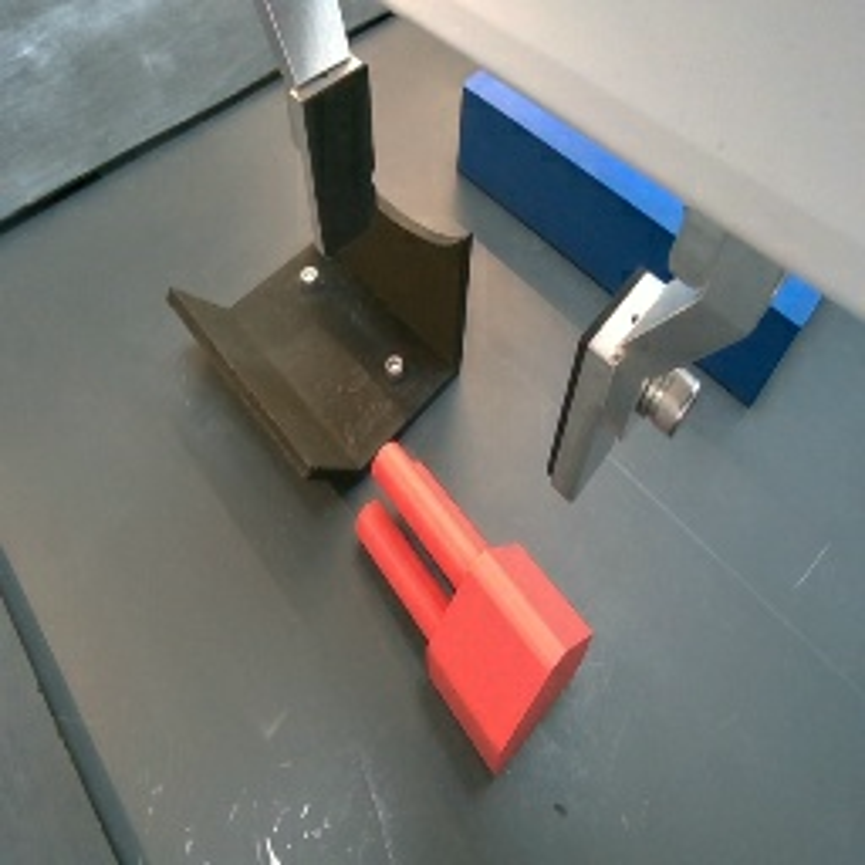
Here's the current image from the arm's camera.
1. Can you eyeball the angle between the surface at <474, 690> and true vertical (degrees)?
41 degrees
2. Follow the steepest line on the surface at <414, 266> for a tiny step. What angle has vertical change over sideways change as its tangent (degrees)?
90 degrees
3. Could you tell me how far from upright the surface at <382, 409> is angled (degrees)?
90 degrees
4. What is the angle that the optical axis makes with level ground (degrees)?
55 degrees
